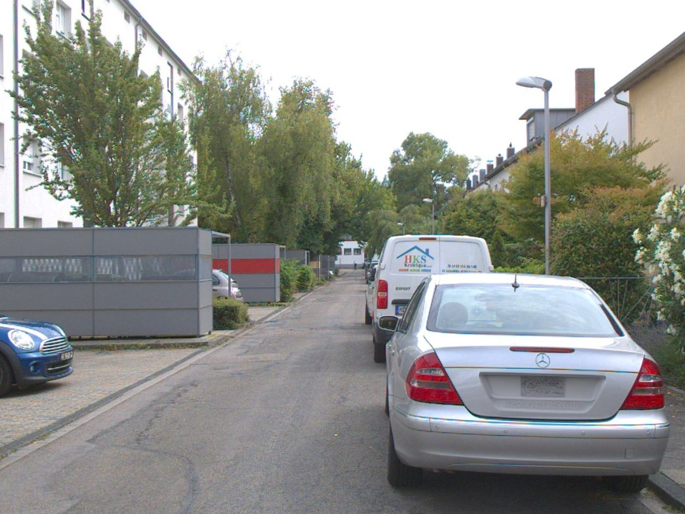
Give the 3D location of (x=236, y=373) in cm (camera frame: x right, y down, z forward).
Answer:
(-156, 164, 1301)

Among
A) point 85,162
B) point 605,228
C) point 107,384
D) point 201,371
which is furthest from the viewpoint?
point 85,162

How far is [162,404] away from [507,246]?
19857mm

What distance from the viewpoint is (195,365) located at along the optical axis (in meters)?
14.6

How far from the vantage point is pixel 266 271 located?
35.0 metres

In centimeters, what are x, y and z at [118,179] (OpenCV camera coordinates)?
(-607, -200, 2403)

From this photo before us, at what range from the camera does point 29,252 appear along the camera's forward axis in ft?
62.3

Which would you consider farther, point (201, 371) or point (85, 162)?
point (85, 162)

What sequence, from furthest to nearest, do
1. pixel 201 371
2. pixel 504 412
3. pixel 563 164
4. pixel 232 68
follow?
pixel 232 68 > pixel 563 164 > pixel 201 371 > pixel 504 412

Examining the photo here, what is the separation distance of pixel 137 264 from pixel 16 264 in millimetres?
2579

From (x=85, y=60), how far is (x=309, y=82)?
4420cm

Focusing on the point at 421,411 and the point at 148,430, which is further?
the point at 148,430

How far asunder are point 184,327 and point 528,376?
47.2ft

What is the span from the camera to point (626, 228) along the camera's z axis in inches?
575

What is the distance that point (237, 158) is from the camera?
50218 millimetres

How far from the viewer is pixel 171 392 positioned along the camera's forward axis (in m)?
11.4

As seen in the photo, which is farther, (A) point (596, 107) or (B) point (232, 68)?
(B) point (232, 68)

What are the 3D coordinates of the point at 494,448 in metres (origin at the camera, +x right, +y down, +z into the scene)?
(0.87, 1.04, 5.03)

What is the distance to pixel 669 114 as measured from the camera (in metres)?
20.7

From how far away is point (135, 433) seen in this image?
8.43 m

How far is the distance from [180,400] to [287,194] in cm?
4104

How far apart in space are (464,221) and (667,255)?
25.9m

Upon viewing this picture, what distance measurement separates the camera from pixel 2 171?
2927 cm
